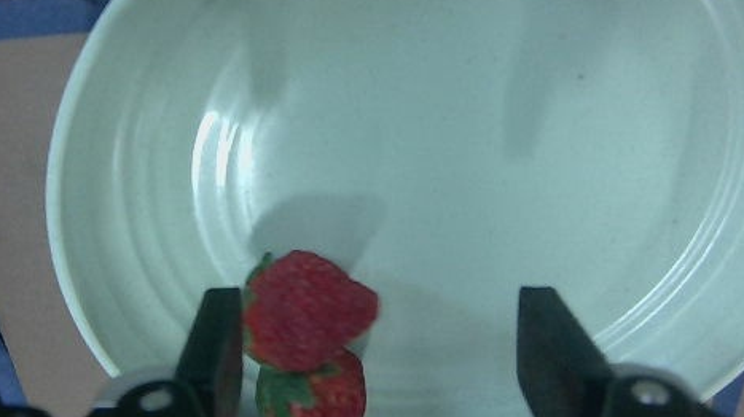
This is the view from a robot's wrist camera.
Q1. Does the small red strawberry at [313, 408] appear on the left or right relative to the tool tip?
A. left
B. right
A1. A

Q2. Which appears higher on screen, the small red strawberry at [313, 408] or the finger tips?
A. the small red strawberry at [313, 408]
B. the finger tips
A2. B

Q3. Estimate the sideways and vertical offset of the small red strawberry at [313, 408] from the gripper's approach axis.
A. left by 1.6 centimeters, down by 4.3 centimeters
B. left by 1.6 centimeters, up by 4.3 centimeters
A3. A

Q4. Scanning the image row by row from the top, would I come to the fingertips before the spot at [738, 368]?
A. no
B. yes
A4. B

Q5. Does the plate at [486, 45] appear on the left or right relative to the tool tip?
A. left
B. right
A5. B

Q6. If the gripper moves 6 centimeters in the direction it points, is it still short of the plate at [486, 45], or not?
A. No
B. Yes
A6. A

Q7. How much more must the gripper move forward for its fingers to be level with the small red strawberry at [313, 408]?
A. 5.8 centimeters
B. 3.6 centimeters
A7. B

